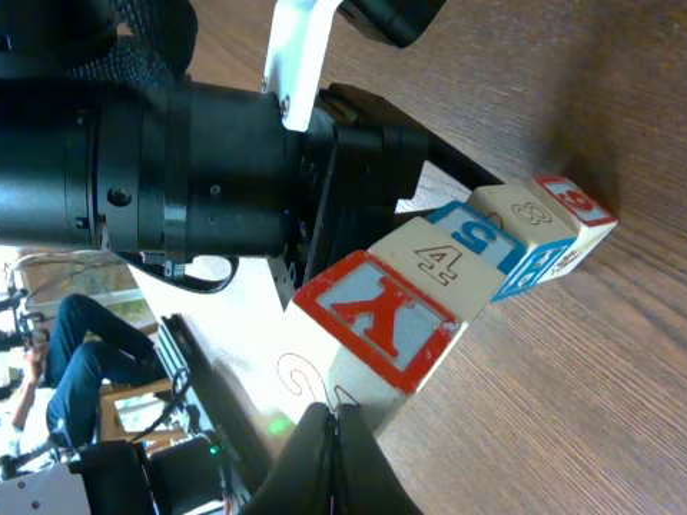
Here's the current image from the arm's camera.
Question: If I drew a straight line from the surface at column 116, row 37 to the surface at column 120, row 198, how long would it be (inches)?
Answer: 1.6

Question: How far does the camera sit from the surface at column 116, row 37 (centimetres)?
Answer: 11.8

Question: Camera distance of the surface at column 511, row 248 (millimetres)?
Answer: 144

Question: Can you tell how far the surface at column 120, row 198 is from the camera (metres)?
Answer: 0.128

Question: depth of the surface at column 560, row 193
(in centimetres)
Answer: 17.5

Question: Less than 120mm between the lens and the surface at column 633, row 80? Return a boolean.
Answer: false

